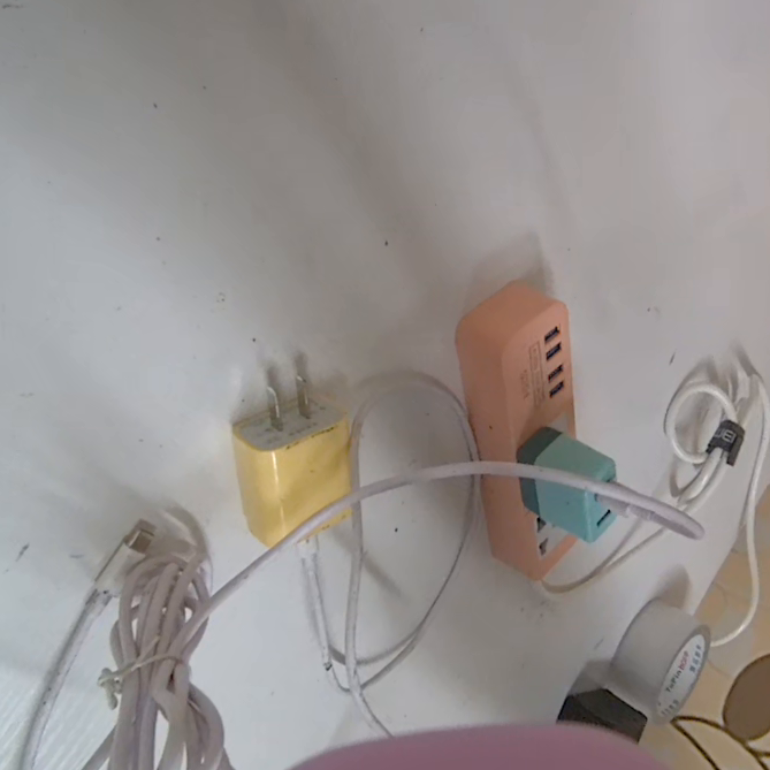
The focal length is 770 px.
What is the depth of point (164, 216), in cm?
24.5
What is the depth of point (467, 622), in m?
0.465
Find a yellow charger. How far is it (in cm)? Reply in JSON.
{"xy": [291, 442], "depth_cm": 28.3}
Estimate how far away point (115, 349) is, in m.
0.249
